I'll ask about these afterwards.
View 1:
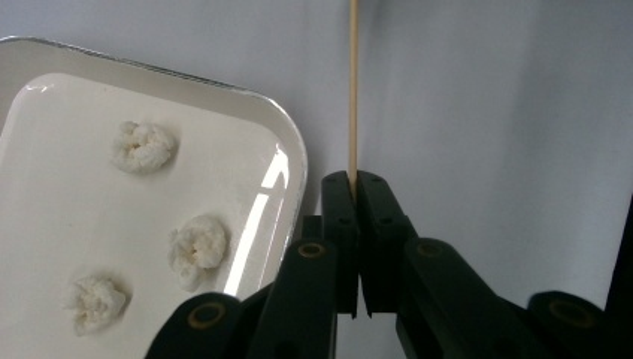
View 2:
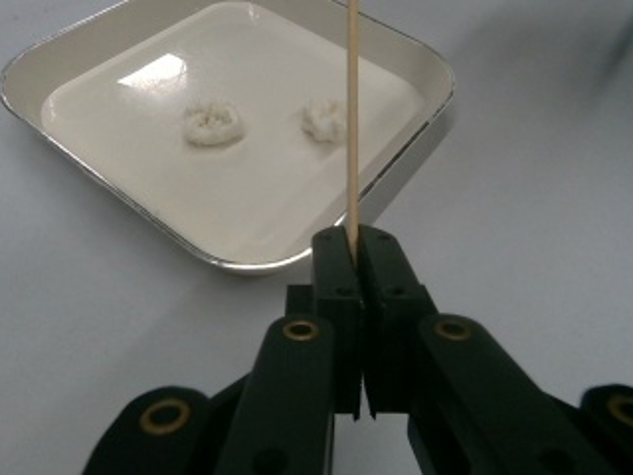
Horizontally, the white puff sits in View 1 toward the left.
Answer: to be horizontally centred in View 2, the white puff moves right.
